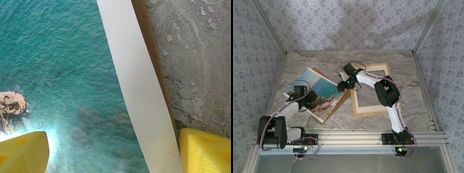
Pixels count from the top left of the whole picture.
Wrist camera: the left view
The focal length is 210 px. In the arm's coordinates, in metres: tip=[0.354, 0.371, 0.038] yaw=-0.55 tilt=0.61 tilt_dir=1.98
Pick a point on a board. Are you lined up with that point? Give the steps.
Board: at (144, 23)
Going straight down, the gripper lands at: (127, 127)
Gap right in the picture ≈ 0.009 m
Gap up in the picture ≈ 0.052 m
Picture right, in the arm's axes = (cos(yaw), sin(yaw)) = (cos(-0.55), sin(-0.55)) = (0.853, -0.523)
Picture up, in the arm's axes = (-sin(yaw), cos(yaw)) = (0.523, 0.853)
Move = gap right × picture right + gap up × picture up = 0.009 × (0.853, -0.523) + 0.052 × (0.523, 0.853) = (0.035, 0.040) m
New position = tip + move = (0.354, 0.371) + (0.035, 0.040) = (0.389, 0.411) m
Length of the move = √(0.035² + 0.040²) = 0.053 m
Lined up (within 0.02 m)? 0.053 ≥ 0.02, so no
